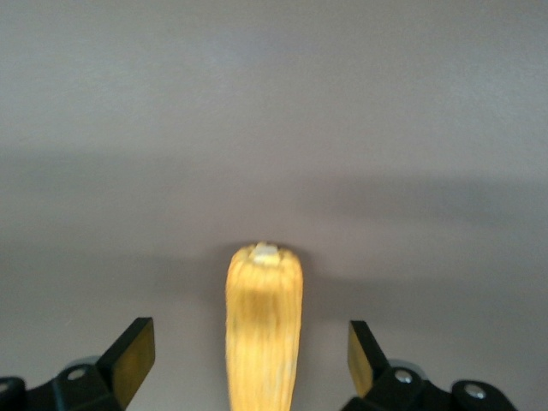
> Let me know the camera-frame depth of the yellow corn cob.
0.201 m
